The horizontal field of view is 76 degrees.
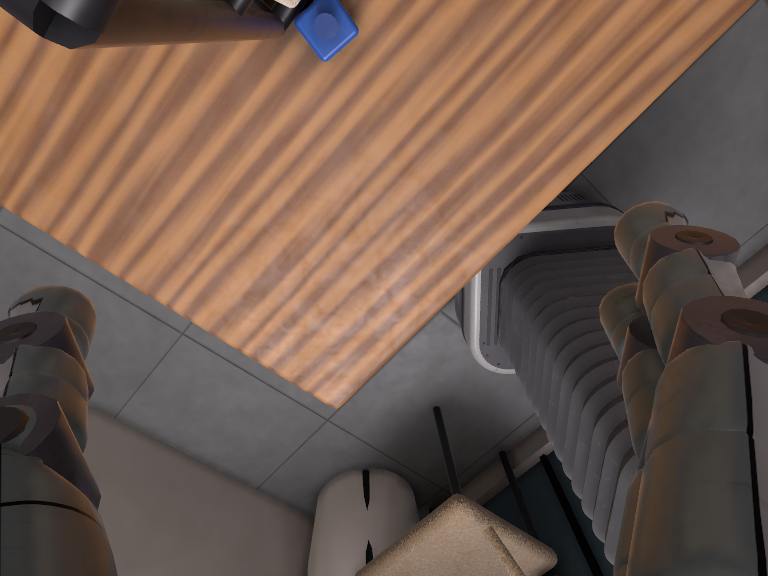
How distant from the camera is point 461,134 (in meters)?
0.61

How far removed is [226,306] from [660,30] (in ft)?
2.12

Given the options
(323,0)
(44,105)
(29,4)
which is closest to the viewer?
(29,4)

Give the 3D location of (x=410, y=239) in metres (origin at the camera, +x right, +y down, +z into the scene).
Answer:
(0.036, -0.066, 0.672)

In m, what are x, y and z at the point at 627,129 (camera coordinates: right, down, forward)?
(0.693, -0.451, 1.402)

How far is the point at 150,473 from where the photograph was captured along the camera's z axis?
168.6cm

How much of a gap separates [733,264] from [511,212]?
1.920 feet

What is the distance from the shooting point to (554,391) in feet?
3.23

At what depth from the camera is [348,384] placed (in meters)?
0.78

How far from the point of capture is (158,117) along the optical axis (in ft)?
1.90

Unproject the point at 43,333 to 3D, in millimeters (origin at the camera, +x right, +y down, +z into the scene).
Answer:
(-70, 9, 101)

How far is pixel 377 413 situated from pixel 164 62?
1.47 metres

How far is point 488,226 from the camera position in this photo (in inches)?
26.40

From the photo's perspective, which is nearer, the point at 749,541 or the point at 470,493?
the point at 749,541

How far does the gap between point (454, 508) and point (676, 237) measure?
1435 millimetres

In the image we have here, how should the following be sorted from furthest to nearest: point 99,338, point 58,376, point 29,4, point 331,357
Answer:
1. point 99,338
2. point 331,357
3. point 29,4
4. point 58,376

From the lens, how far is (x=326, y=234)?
25.99 inches

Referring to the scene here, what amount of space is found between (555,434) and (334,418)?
3.274ft

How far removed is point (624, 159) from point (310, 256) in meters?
1.16

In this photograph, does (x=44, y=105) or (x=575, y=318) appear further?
(x=575, y=318)

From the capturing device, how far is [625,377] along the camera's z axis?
10.8 cm

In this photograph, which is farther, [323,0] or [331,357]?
[331,357]

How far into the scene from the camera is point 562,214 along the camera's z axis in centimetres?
127.6
